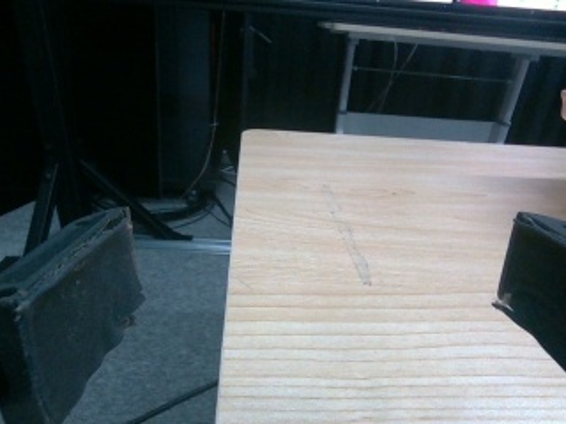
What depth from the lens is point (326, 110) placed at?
128.3 cm

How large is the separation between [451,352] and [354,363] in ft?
0.164

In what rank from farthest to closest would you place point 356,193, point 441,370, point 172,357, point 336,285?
point 172,357, point 356,193, point 336,285, point 441,370

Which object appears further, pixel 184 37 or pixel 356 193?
pixel 184 37

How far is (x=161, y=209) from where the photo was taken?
1.371m

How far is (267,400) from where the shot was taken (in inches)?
6.12

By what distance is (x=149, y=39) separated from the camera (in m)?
1.126

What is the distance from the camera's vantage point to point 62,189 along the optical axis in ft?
3.031

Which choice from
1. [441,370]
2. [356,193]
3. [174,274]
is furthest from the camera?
[174,274]

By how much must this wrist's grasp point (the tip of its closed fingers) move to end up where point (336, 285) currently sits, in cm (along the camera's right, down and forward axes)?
(2.2, 3.5, 11.1)

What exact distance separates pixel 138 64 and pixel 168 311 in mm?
742

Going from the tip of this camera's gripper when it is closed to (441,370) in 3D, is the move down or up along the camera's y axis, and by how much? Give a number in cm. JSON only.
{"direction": "down", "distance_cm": 6.5}

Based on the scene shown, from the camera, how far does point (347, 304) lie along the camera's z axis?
0.211 meters

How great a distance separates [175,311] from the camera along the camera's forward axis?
0.942 m

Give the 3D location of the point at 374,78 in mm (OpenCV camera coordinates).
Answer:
(293, -430, 1233)

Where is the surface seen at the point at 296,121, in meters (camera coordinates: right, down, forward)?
(0.045, -0.309, 1.305)

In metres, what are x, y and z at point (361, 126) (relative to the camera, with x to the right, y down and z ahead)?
(0.260, -0.283, 1.267)

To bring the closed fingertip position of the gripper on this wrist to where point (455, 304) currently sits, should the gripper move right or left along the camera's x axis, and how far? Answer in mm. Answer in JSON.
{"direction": "right", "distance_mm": 88}

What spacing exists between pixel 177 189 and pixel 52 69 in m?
0.660

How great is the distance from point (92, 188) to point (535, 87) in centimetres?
140.0

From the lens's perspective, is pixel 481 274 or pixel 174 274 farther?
pixel 174 274

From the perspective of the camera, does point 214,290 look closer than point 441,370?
No

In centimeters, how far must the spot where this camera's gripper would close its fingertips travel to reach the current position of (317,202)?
20.4

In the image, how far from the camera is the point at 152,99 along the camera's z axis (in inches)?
47.74

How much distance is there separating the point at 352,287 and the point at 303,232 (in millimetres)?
64

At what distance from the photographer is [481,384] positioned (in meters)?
0.170

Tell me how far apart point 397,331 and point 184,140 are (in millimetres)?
1244
